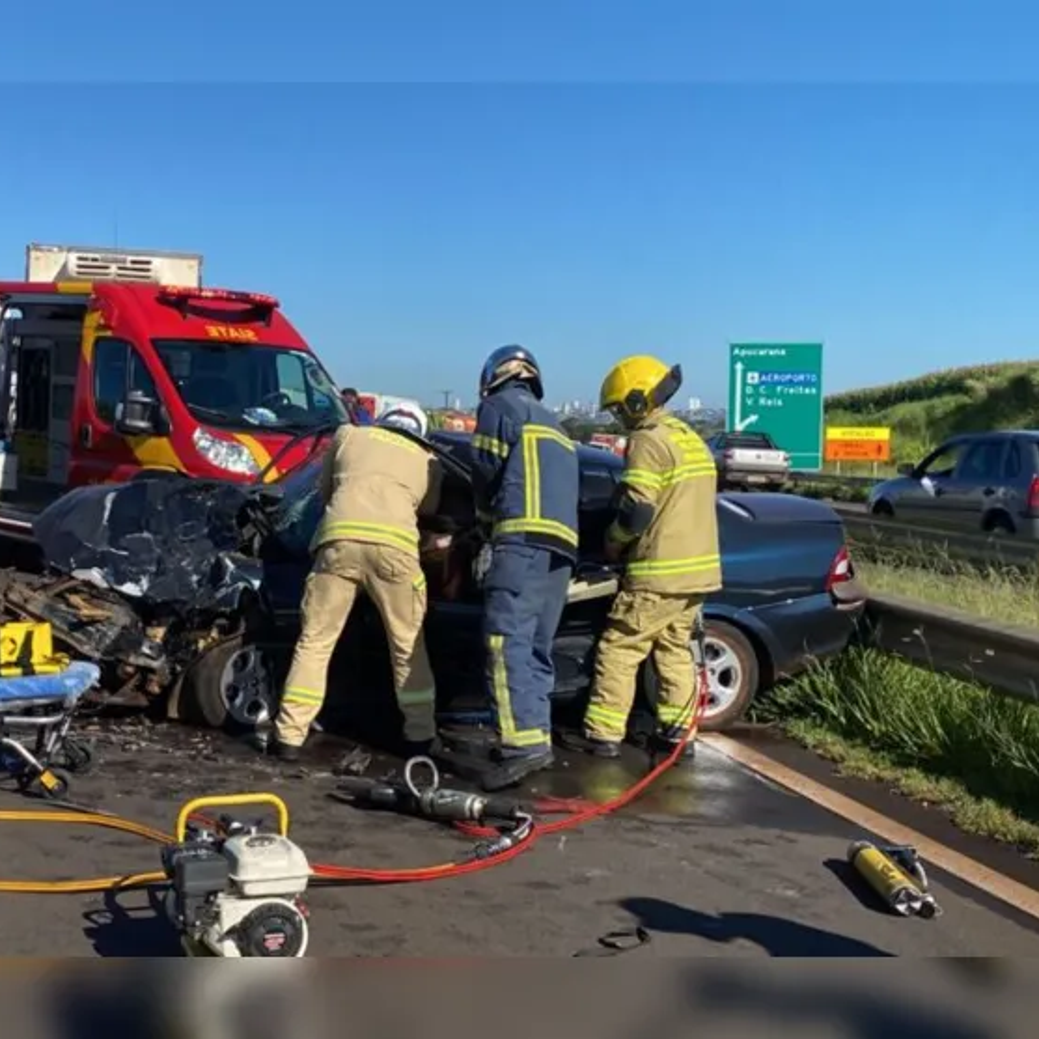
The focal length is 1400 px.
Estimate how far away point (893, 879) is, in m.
4.672
